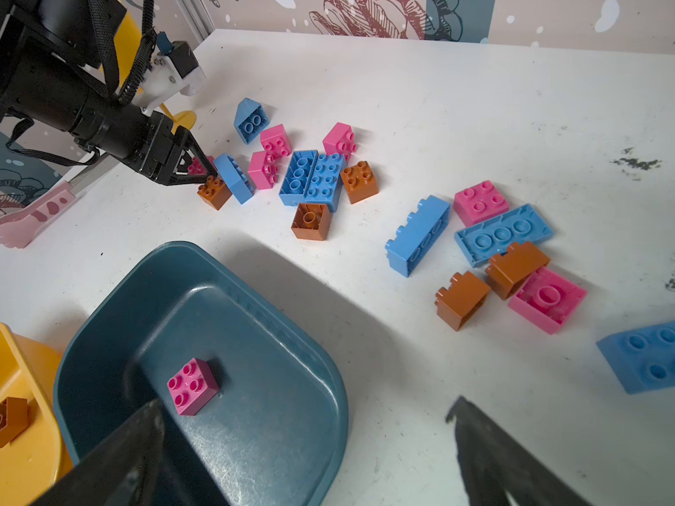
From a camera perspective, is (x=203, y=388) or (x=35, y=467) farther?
(x=35, y=467)

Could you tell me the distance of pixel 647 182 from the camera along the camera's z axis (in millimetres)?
267

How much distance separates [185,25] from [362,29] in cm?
46.5

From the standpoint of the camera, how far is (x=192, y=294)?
31.1 centimetres

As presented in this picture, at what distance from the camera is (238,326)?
28.2cm

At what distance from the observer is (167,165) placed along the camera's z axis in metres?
0.311

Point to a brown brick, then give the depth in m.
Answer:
(214,192), 0.362 m

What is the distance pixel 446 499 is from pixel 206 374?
0.199 metres

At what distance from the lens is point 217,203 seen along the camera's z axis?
0.367 meters

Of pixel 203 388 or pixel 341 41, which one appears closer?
pixel 203 388

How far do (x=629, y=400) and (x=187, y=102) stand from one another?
0.669 metres

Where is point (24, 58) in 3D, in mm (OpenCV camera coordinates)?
(-252, -147, 210)

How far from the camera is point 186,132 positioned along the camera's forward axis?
317 millimetres

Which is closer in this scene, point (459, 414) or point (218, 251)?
point (459, 414)

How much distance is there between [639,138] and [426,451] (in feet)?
1.025

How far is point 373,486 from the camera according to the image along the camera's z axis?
0.685ft

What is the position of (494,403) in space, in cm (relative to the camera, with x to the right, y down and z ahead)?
(10.7, 9.8, 21.7)

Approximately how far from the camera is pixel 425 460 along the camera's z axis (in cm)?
21.0
